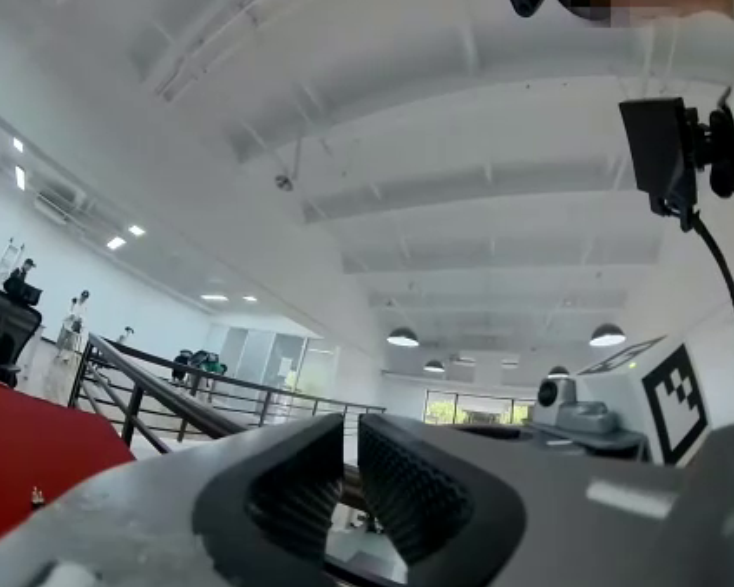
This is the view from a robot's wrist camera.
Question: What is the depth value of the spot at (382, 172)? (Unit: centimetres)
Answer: 288.5 centimetres

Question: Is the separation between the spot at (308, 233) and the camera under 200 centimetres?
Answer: Nope

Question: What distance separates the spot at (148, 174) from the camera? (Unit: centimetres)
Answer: 182.6 centimetres

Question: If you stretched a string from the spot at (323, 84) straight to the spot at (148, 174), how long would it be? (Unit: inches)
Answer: 71.8 inches

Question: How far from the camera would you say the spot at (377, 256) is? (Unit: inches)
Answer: 180.7 inches

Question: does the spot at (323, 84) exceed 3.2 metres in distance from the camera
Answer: Nope

